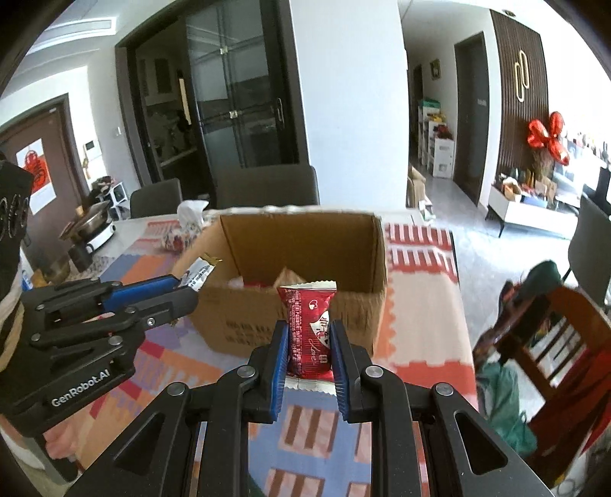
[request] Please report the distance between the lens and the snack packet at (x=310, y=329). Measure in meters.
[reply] 0.107
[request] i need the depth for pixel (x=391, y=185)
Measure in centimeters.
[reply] 130.9
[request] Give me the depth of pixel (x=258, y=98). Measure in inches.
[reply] 47.1
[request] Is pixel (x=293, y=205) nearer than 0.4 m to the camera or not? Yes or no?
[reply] No.
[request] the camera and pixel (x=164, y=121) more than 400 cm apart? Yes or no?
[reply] No.
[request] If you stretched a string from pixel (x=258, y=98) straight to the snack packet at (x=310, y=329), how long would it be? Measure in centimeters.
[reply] 156.3
